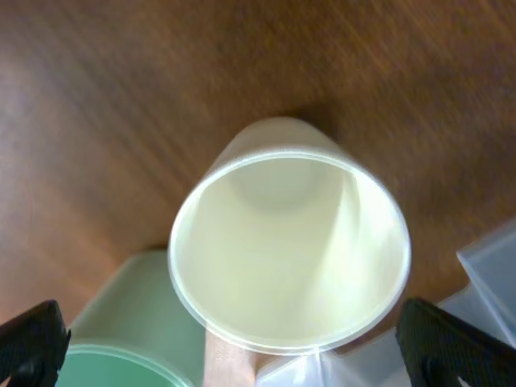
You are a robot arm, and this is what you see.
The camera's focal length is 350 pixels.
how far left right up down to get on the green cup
Left 39 mm, down 46 mm
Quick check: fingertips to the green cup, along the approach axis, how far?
30 mm
